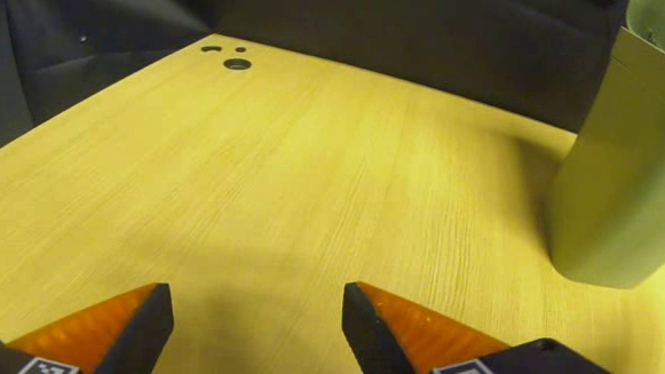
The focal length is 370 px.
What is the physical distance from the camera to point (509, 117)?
2.274 feet

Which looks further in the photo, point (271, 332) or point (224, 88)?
point (224, 88)

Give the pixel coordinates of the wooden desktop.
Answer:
[277,188]

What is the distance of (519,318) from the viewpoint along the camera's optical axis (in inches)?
13.34

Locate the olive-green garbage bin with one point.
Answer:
(638,176)

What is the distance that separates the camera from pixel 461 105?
2.250ft

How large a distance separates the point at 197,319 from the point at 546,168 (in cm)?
58.9

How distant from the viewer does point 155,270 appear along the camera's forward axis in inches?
11.44

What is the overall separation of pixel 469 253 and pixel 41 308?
0.43 m

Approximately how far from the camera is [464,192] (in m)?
0.48

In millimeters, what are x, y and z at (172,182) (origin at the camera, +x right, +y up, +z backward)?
(-176, 2, -377)

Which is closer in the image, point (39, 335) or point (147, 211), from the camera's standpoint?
point (39, 335)

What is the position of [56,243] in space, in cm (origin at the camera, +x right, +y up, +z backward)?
(-25.2, -7.3, -27.2)

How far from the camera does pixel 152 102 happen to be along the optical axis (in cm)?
48.9

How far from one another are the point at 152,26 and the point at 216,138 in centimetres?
41.4

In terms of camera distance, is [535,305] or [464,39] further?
[464,39]

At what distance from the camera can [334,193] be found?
427mm

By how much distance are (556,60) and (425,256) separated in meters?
0.46

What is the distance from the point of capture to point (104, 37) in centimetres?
60.6
